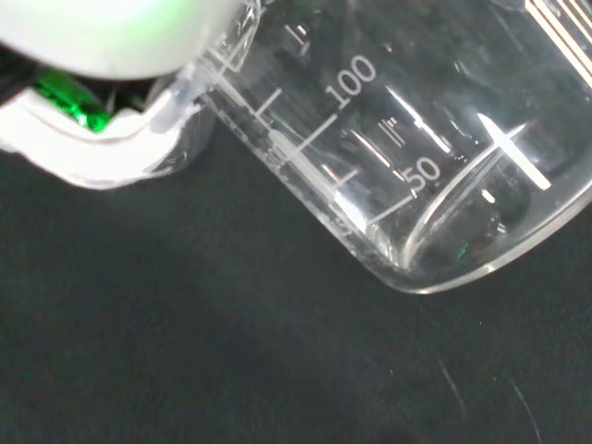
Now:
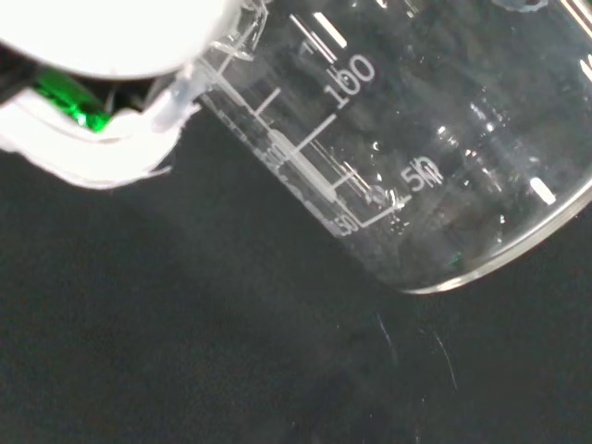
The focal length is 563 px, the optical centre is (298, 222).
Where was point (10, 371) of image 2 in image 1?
[13, 406]
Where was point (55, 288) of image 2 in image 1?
[63, 315]
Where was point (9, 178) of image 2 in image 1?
[21, 202]
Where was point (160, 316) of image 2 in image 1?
[178, 346]
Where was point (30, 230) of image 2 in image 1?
[39, 255]
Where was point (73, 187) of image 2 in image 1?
[86, 210]
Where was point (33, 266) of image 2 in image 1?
[42, 293]
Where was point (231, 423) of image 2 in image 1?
out of view
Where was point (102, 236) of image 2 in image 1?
[115, 260]
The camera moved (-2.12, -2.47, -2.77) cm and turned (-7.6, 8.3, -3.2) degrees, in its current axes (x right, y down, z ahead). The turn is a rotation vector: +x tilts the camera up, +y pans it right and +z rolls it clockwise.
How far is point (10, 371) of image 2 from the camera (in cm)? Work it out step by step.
Same point in image 1: (13, 406)
Lens distortion: small
With the camera's turn undone = (13, 406) rotated by (7.6, -8.3, 3.2) degrees = (-95, 320)
Parallax in x = -95 - 10 = -105 px
Pixels from centre = -95 - 298 = -393 px
Depth = (focal length * move right - pixels from centre * move ahead) / parallax = (563 * (-2.12) - (-393) * (-2.77)) / (-105) = (-1193.56 - 1088.61) / (-105) = -2282.17 / (-105) = 21.7 cm
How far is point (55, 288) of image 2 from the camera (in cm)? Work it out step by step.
Same point in image 1: (63, 315)
Lens distortion: small
With the camera's turn undone = (63, 315) rotated by (7.6, -8.3, 3.2) degrees = (-39, 227)
Parallax in x = -39 - 55 = -94 px
Pixels from centre = -39 - 298 = -337 px
Depth = (focal length * move right - pixels from centre * move ahead) / parallax = (563 * (-2.12) - (-337) * (-2.77)) / (-94) = (-1193.56 - 933.49) / (-94) = -2127.05 / (-94) = 22.6 cm
